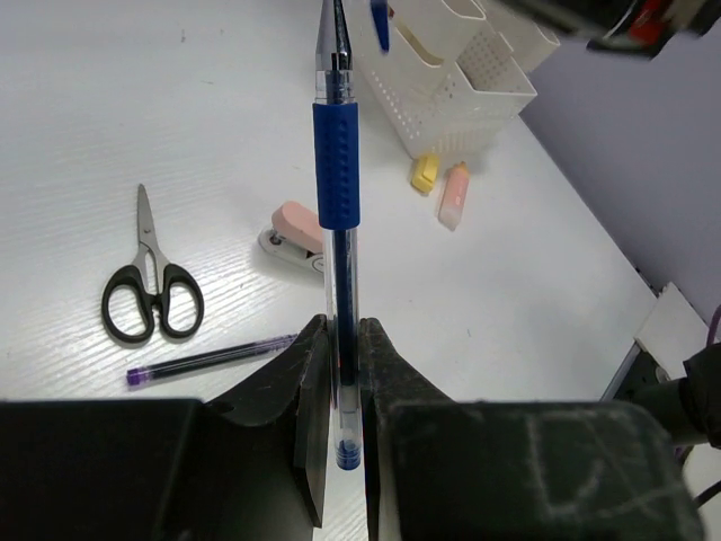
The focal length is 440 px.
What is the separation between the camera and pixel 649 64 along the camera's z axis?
1.913ft

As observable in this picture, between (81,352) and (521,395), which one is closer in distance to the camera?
(81,352)

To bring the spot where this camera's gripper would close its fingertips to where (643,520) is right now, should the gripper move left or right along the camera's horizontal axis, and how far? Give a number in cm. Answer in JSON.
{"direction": "right", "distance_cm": 2.4}

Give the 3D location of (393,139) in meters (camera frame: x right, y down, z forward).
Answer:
(0.032, -0.149, 0.478)

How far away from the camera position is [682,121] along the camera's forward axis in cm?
58.2

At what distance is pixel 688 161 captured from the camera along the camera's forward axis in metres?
0.593

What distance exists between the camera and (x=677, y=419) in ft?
1.330

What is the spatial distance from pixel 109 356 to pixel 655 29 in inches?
11.09

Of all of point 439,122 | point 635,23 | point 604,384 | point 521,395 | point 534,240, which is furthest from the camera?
point 534,240

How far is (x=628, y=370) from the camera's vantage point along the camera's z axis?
1.632ft

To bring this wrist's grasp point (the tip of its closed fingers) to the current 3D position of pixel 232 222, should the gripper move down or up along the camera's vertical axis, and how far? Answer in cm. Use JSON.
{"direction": "up", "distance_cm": 5.7}

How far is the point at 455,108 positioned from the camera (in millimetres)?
425

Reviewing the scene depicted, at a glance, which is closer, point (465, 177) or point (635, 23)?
point (635, 23)

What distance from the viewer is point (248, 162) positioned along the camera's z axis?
364 mm

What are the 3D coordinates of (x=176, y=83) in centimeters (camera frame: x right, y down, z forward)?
(-15.6, -16.0, 36.3)

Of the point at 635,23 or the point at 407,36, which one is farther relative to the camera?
the point at 407,36

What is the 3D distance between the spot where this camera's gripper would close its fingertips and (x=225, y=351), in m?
0.158

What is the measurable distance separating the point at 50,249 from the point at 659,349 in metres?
0.640

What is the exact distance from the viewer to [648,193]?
0.638 meters

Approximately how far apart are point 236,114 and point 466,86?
0.212m

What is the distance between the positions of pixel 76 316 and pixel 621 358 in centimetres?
53.6

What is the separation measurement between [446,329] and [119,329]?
0.836ft

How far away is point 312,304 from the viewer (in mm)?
333

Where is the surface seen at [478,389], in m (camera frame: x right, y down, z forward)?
(0.098, 0.096, 0.377)

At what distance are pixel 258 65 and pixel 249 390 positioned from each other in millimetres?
415

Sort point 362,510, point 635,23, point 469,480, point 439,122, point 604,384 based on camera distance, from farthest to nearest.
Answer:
point 604,384 > point 439,122 > point 362,510 > point 635,23 > point 469,480

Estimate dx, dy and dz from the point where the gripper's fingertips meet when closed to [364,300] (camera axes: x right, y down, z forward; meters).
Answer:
(0.006, 0.003, 0.210)
